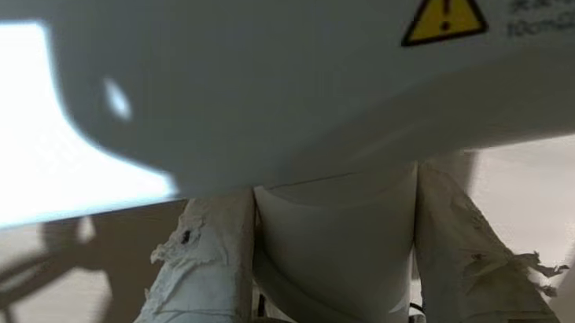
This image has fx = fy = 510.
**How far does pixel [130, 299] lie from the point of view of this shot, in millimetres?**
Approximately 427 mm

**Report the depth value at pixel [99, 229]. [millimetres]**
Approximately 392 mm

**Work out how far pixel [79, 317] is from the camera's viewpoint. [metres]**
Approximately 0.432 m

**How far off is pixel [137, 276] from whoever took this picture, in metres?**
Approximately 0.418 m

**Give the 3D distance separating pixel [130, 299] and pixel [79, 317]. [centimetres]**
Approximately 4.9 cm

